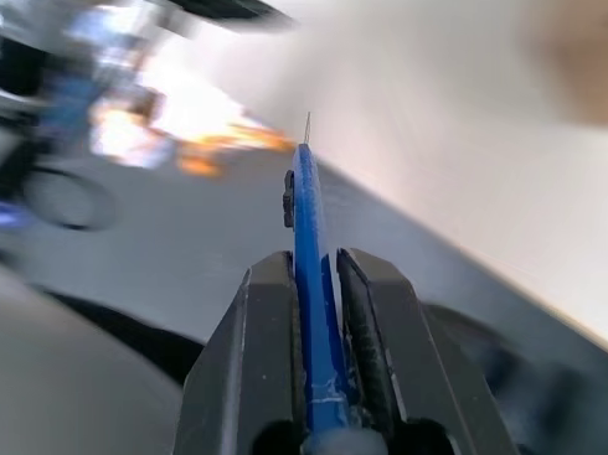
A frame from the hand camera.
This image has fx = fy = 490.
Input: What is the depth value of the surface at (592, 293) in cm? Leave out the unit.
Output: 19
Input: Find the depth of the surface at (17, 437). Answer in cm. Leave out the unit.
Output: 18
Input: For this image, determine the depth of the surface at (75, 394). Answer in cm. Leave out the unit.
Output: 20
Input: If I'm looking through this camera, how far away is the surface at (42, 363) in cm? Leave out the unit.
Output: 21
